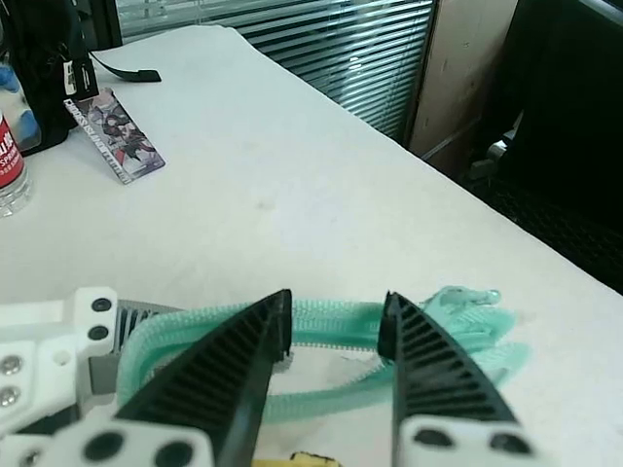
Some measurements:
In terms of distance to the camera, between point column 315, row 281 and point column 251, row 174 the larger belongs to point column 251, row 174.
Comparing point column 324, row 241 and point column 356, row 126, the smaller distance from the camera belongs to point column 324, row 241.
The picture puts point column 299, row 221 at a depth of 41.1cm.
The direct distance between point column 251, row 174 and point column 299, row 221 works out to 7.4cm.
